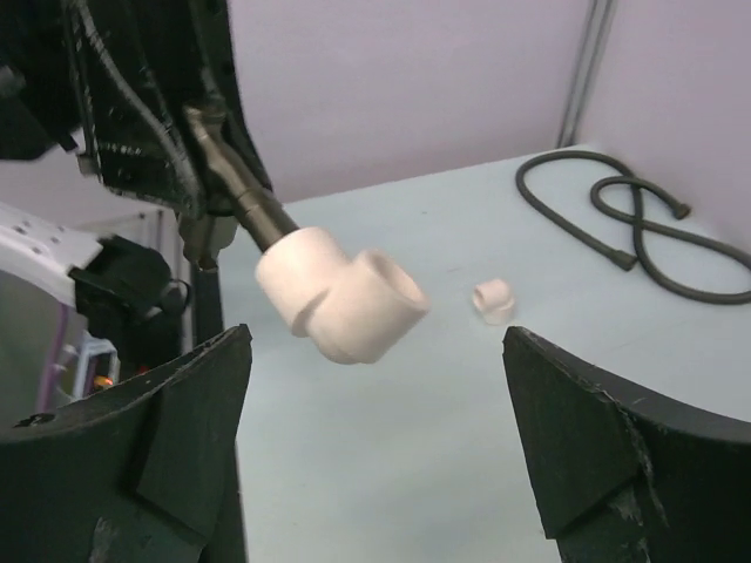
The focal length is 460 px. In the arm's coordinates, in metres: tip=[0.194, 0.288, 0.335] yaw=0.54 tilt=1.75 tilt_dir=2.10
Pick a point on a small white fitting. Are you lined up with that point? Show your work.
Small white fitting: pixel (494, 299)
Spot straight below the gripper: below the picture
Error right in the picture: about 0.115 m
Error up in the picture: about 0.285 m
Picture right, in the arm's axes = (cos(yaw), sin(yaw)) = (cos(0.54), sin(0.54)) = (0.858, 0.514)
Picture up, in the arm's axes = (-sin(yaw), cos(yaw)) = (-0.514, 0.858)
Move = error right * picture right + error up * picture up = 0.115 * (0.858, 0.514) + 0.285 * (-0.514, 0.858) = (-0.048, 0.304) m
Goal = tip + move = (0.194, 0.288) + (-0.048, 0.304) = (0.146, 0.592) m
Length of the move = sqrt((-0.048)^2 + 0.304^2) = 0.308 m
Lined up (within 0.02 m)? 0.308 >= 0.02, so no
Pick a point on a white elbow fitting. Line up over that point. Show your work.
White elbow fitting: pixel (356, 305)
Spot straight below the gripper: below the picture
Error right in the picture: about -0.009 m
Error up in the picture: about 0.026 m
Picture right, in the arm's axes = (cos(yaw), sin(yaw)) = (cos(0.54), sin(0.54)) = (0.858, 0.514)
Picture up, in the arm's axes = (-sin(yaw), cos(yaw)) = (-0.514, 0.858)
Move = error right * picture right + error up * picture up = -0.009 * (0.858, 0.514) + 0.026 * (-0.514, 0.858) = (-0.021, 0.018) m
Goal = tip + move = (0.194, 0.288) + (-0.021, 0.018) = (0.173, 0.306) m
Length of the move = sqrt((-0.021)^2 + 0.018^2) = 0.028 m
Lined up to begin with (within 0.02 m)? 0.028 >= 0.02, so no
